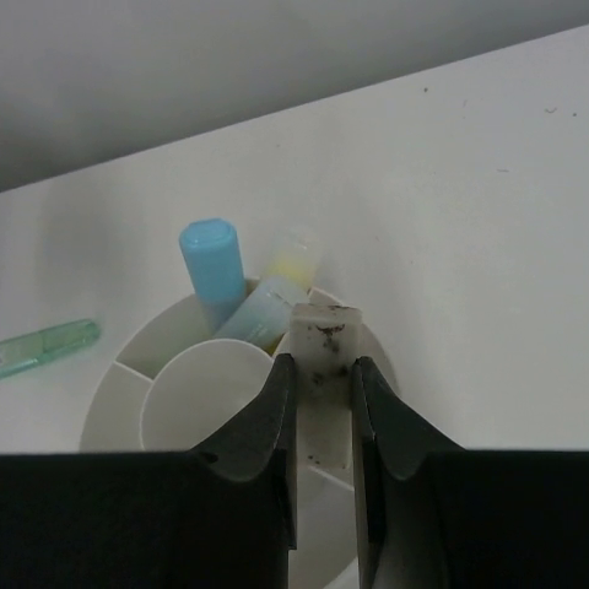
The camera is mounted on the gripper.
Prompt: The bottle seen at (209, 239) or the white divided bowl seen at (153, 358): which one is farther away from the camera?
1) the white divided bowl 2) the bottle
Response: 1)

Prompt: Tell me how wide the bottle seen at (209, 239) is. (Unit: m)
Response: 0.023 meters.

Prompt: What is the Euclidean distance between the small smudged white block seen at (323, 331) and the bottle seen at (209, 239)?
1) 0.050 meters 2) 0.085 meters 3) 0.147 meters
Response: 2)

